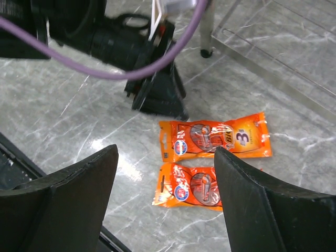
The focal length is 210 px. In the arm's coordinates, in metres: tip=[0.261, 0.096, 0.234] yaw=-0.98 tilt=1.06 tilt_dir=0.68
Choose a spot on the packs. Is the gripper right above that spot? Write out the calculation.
Packs: at (194, 186)
Going straight down, the gripper lands at: (190, 157)
Offset right in the image ≈ 0.006 m
Offset up in the image ≈ -0.046 m
Image right, in the arm's axes = (cos(yaw), sin(yaw)) = (cos(-0.98), sin(-0.98)) = (0.557, -0.830)
Image up, in the arm's axes = (-sin(yaw), cos(yaw)) = (0.830, 0.557)
Move = offset right · image right + offset up · image up = 0.006 · (0.557, -0.830) + (-0.046) · (0.830, 0.557) = (-0.035, -0.031) m
Goal = tip + move = (0.261, 0.096) + (-0.035, -0.031) = (0.226, 0.065) m
Length of the move = √((-0.035)² + (-0.031)²) = 0.047 m
Lined up (within 0.02 m)? 0.047 ≥ 0.02, so no
